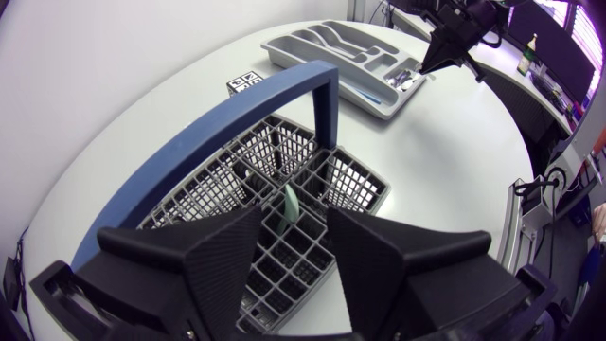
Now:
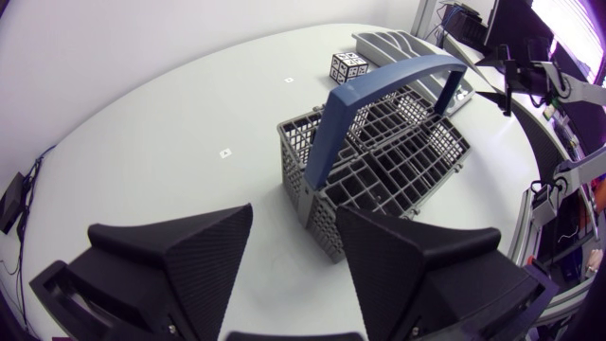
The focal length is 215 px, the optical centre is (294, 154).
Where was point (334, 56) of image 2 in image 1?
[228, 84]
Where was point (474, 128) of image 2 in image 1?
[432, 121]
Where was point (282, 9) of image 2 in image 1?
[188, 37]
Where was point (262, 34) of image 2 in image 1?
[174, 70]
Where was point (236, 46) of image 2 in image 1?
[147, 94]
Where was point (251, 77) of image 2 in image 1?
[153, 132]
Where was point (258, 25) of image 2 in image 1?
[166, 62]
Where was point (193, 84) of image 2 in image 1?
[108, 152]
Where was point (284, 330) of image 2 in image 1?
out of view
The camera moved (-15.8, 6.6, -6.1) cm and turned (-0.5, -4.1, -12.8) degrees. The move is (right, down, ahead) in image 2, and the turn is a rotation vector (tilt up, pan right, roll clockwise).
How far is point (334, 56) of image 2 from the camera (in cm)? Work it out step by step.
Match in image 1: (228, 84)
Lens distortion: too large to triangulate
Estimated depth ≈ 44.3 cm
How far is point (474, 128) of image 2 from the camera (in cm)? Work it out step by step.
Match in image 1: (432, 121)
Lens distortion: too large to triangulate
Estimated depth ≈ 42.1 cm
